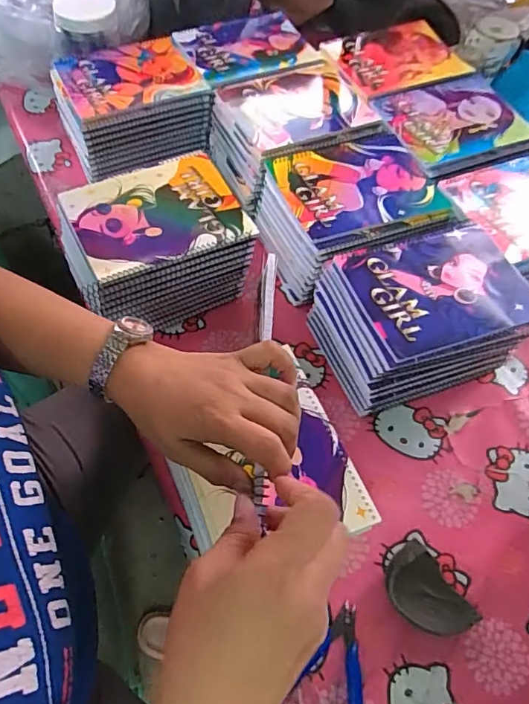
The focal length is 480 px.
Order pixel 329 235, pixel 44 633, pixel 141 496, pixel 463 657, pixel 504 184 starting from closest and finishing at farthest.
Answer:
1. pixel 44 633
2. pixel 463 657
3. pixel 329 235
4. pixel 504 184
5. pixel 141 496

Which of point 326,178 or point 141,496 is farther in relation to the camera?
point 141,496

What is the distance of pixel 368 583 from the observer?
520 millimetres

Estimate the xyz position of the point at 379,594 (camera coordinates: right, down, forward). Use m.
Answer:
(0.109, 0.254, 0.517)

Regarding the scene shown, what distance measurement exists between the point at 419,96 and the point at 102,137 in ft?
1.55

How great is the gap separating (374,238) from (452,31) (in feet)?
2.06

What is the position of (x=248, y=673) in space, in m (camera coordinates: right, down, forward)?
(-0.011, 0.149, 0.216)

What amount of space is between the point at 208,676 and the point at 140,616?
0.96 metres

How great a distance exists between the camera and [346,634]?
1.602 ft

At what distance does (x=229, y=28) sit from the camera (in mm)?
801

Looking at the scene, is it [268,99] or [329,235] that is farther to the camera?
[268,99]

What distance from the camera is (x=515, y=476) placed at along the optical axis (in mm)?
620

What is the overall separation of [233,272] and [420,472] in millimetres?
329

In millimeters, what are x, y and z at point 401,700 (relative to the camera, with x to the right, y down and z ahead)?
(121, 333, 473)

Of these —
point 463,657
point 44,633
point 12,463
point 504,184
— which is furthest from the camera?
point 504,184

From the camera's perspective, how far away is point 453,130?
75.5cm

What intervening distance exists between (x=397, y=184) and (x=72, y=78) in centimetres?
48.4

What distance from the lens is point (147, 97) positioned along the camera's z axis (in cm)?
67.2

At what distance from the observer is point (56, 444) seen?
539 mm

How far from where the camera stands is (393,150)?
0.70 metres

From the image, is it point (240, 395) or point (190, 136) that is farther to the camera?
point (190, 136)

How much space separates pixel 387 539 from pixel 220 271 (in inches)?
14.25

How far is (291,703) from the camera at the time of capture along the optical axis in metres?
0.45
